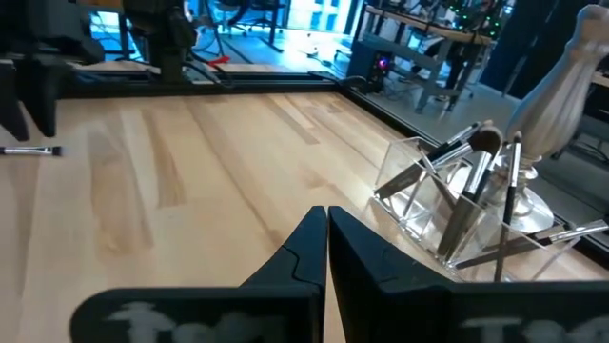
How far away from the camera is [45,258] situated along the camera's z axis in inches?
9.55

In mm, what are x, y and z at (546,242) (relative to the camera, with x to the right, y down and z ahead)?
(212, 64, 266)

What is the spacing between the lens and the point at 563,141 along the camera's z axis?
320 mm

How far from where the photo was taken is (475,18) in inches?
123.59

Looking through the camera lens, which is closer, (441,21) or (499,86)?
(441,21)

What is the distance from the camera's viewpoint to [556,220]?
40.4cm

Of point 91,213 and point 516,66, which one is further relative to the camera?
point 516,66

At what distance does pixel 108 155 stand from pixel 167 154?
0.214 feet

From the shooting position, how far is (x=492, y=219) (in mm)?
278

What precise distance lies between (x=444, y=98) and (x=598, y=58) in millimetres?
3609

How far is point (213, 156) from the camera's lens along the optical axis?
0.407 meters

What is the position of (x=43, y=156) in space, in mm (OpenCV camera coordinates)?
(-291, -13, 342)

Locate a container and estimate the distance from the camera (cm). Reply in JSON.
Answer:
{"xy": [430, 211], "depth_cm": 33.3}

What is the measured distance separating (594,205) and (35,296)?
3.120 metres

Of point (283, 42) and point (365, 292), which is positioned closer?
point (365, 292)

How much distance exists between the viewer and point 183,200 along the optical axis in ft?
1.073

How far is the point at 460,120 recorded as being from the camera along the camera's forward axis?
3.300 meters

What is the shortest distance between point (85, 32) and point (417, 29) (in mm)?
3696
